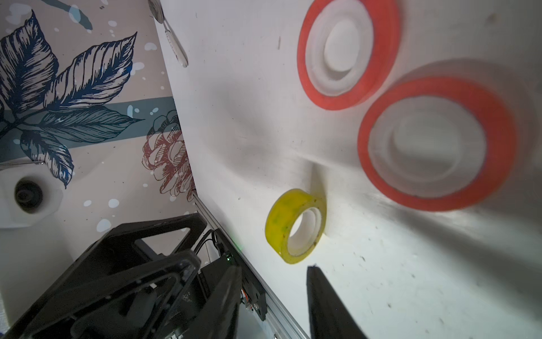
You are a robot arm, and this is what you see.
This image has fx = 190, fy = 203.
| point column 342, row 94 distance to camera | 10 cm |
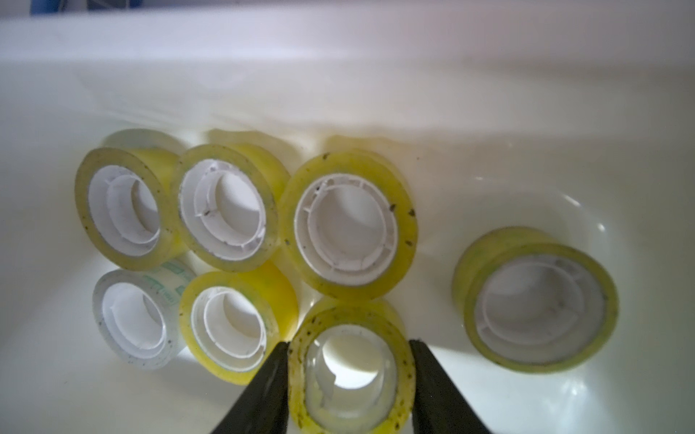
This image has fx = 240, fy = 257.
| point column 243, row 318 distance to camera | 11 cm |
